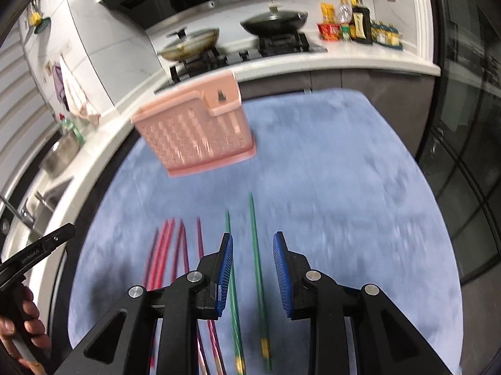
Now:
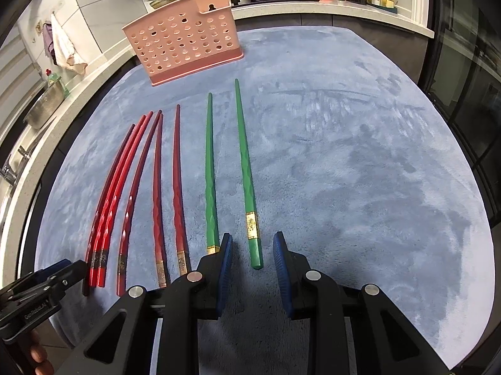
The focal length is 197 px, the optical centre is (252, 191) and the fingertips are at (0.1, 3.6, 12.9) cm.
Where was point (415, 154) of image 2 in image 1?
[401, 279]
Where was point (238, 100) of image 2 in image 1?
[253, 226]
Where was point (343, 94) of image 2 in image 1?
[348, 216]
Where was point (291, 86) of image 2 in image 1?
[301, 208]
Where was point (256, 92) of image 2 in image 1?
[269, 217]
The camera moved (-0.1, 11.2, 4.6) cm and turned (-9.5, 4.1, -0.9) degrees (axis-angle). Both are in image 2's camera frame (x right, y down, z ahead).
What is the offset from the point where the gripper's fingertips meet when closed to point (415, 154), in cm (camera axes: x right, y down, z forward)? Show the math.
Same point in image 1: (401, 279)
Lens distortion: too large to triangulate
Depth ≈ 13.9 cm
Right of the camera ≈ 15.9 cm
Down from the camera ≈ -3.6 cm
Offset = (right, down, depth) - fingertips = (15.9, -3.6, 13.9) - (0.1, 3.6, 12.9) = (15.8, -7.2, 1.0) cm
If I closed now, would that point be between the fingertips? no
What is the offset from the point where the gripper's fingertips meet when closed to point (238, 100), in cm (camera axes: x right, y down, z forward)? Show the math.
Same point in image 1: (253, 226)
Lens distortion: too large to triangulate
Depth ≈ 21.6 cm
Right of the camera ≈ -1.7 cm
Down from the camera ≈ -10.9 cm
Offset = (right, down, depth) - fingertips = (-1.7, -10.9, 21.6) - (0.1, 3.6, 12.9) = (-1.8, -14.5, 8.7) cm
If I closed now, would that point be between the fingertips? no
